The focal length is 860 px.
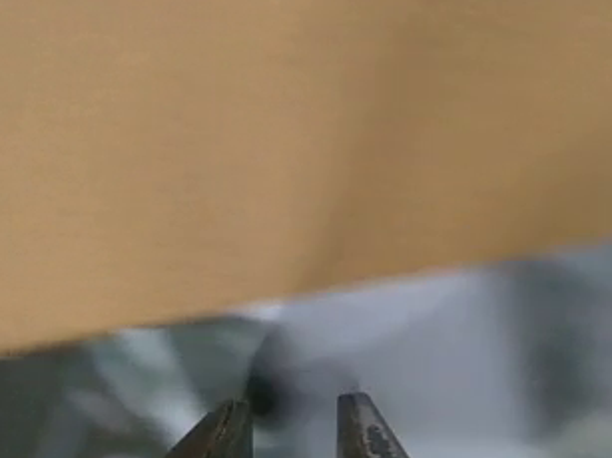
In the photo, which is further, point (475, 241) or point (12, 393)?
point (12, 393)

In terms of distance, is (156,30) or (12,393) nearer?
(156,30)

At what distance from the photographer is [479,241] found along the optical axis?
13.4 centimetres

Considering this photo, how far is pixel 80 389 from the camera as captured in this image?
16.4 cm

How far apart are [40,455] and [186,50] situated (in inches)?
3.47

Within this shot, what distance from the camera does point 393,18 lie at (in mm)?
128

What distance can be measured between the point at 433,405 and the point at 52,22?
9.0 cm

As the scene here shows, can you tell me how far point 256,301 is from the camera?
0.487ft

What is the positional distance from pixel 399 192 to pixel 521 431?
0.149 feet

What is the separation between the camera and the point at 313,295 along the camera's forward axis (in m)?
0.14

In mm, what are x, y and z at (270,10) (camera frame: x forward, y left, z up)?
(133, 5, 33)

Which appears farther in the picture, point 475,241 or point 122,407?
point 122,407

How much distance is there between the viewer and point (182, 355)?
15.6cm

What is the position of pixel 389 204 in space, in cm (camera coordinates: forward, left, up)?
(13.7, -1.3, 0.4)

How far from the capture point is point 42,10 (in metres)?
0.14

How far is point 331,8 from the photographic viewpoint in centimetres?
13.0

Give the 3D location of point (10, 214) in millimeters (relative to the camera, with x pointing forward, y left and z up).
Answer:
(157, 53, 3)

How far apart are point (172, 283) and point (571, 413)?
72mm

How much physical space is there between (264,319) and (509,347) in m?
0.04

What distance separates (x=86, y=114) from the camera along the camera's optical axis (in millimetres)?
147

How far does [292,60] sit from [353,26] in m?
0.01
